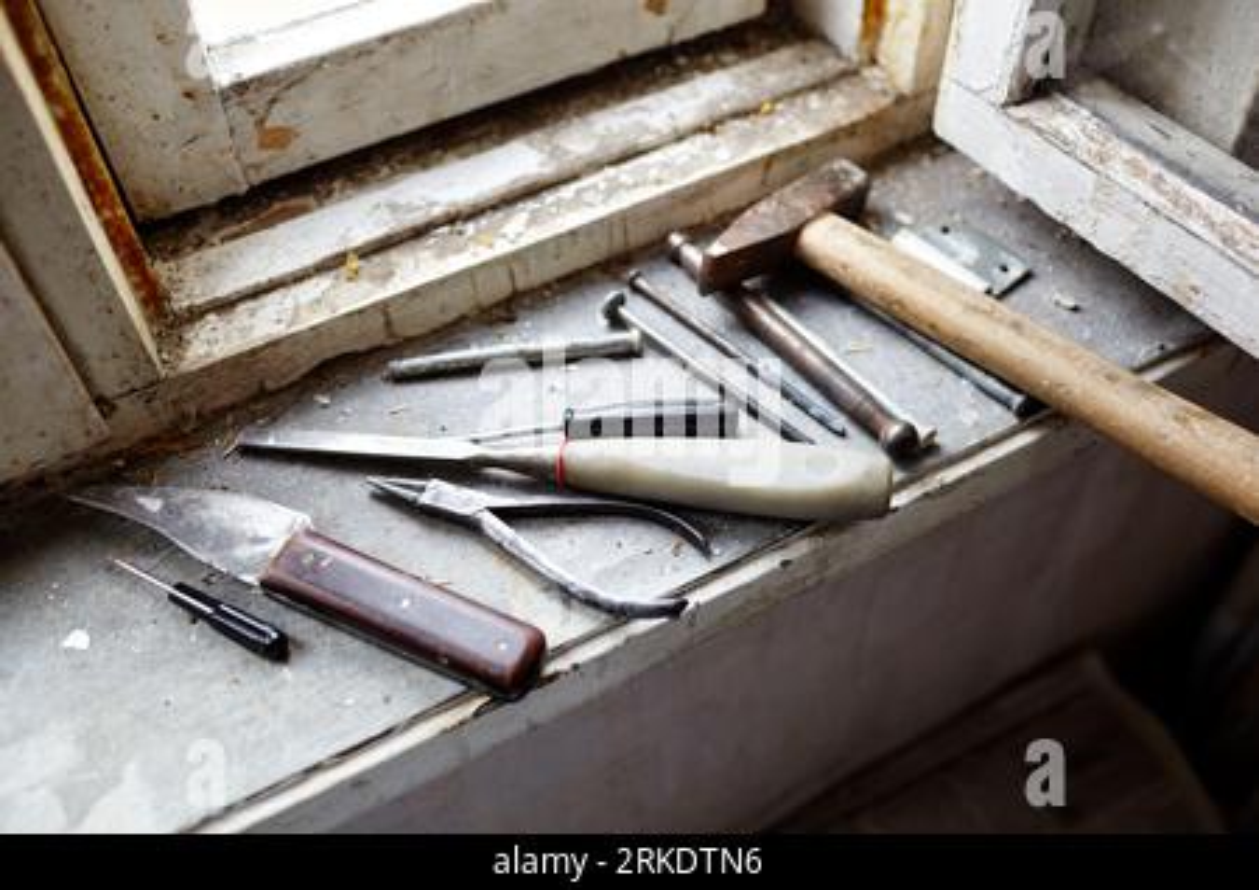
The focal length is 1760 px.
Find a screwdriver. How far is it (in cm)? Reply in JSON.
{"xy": [219, 617], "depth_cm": 74.6}
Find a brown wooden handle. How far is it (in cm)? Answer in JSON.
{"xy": [407, 614], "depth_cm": 73.6}
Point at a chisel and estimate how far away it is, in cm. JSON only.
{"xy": [647, 468], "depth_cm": 76.6}
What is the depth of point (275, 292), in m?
0.82
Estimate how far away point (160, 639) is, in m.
0.75
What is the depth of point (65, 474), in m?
0.79
